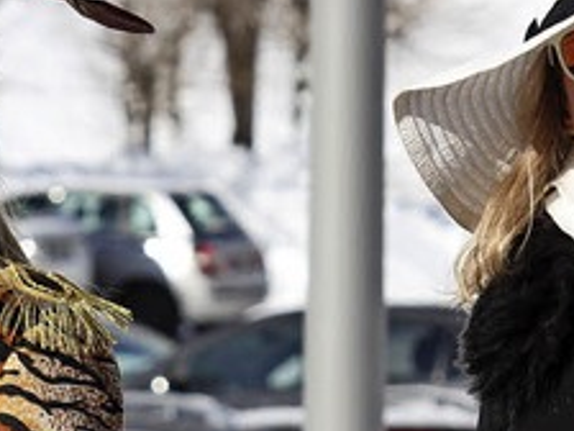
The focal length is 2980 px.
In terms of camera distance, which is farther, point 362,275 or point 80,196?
point 80,196

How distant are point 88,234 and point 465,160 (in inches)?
799

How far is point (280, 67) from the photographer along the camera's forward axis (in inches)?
1840

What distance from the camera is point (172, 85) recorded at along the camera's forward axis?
43.3m

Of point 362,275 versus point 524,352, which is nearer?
point 524,352

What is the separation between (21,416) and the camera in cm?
343

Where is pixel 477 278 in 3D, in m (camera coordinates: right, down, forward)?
(0.27, 0.09, 4.19)

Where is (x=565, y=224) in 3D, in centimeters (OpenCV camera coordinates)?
(38, 1, 410)

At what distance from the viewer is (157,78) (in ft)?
141

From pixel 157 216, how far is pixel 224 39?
1853cm

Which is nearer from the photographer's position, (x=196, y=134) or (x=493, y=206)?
(x=493, y=206)

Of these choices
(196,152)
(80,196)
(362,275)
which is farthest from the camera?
(196,152)

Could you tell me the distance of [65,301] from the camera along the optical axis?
3.52m

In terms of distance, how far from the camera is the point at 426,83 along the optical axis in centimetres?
438

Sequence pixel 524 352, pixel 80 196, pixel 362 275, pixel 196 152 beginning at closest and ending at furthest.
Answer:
1. pixel 524 352
2. pixel 362 275
3. pixel 80 196
4. pixel 196 152

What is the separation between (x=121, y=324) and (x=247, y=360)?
439 inches

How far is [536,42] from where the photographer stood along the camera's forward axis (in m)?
4.05

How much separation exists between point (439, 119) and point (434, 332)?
1055cm

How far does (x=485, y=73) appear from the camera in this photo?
13.9 feet

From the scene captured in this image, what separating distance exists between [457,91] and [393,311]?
35.5 feet

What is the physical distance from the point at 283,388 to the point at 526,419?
409 inches

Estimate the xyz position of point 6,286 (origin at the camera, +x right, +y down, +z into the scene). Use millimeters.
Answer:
(-333, 84, 3560)

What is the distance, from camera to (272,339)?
14.8m
